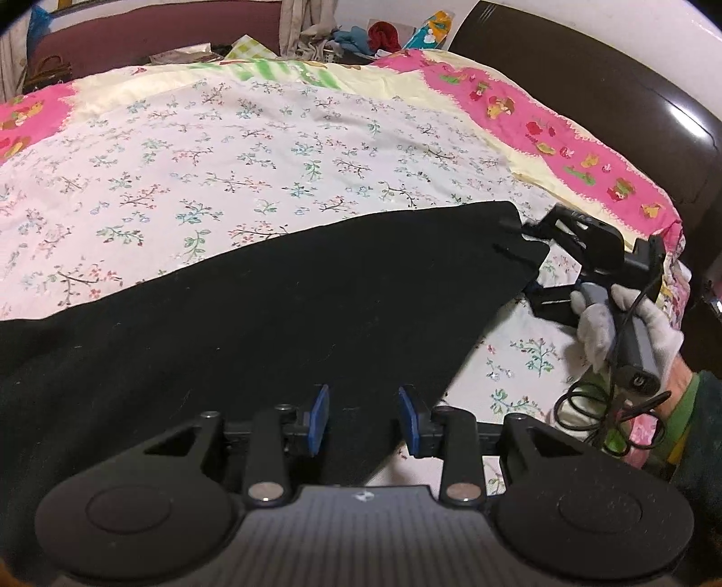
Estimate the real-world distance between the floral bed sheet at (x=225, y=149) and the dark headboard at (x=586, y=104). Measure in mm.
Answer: 1271 mm
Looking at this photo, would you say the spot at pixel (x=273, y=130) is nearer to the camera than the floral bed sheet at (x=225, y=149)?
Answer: No
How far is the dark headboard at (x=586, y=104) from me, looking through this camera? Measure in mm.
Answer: 872 mm
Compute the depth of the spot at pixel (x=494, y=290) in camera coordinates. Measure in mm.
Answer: 283 mm
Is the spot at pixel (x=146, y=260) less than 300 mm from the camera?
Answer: Yes
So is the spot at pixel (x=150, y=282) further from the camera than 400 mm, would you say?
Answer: No
